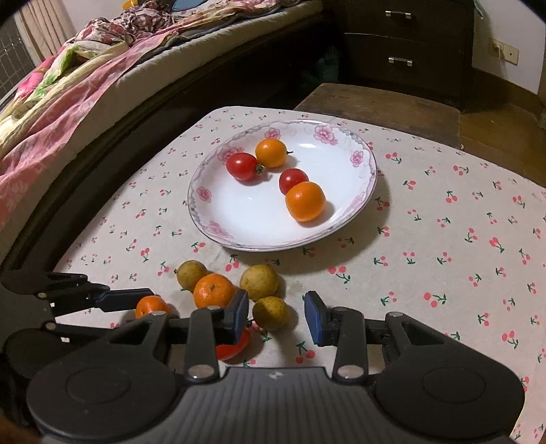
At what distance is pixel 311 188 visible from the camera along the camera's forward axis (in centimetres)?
20.9

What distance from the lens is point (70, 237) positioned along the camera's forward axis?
30.6 centimetres

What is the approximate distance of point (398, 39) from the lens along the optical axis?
0.627m

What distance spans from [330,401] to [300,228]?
0.182 m

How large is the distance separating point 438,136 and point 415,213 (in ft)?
0.575

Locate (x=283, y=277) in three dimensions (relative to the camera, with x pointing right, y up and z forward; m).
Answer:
(0.006, -0.033, 0.209)

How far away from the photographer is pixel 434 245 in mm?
189

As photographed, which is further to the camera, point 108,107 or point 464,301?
point 108,107

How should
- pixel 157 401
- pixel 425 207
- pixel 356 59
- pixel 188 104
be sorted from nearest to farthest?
pixel 157 401 → pixel 425 207 → pixel 188 104 → pixel 356 59

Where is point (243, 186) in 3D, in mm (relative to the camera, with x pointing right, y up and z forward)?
(-35, 55, 273)

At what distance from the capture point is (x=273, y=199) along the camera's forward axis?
0.833ft

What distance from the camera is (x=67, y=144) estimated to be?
0.256m

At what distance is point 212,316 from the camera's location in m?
0.098

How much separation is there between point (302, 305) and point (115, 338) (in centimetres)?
14.5

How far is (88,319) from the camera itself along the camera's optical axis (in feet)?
0.730

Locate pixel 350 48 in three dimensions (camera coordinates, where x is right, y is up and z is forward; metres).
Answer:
(0.295, 0.739, 0.763)

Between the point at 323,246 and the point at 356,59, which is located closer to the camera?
the point at 323,246

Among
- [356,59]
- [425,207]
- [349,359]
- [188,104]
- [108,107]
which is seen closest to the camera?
[349,359]

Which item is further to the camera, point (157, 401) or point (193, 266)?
point (193, 266)

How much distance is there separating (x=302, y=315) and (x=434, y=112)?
1.267 feet

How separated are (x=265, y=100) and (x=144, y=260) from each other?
1.811 ft

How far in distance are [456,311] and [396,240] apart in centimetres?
8.2

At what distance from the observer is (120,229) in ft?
0.958
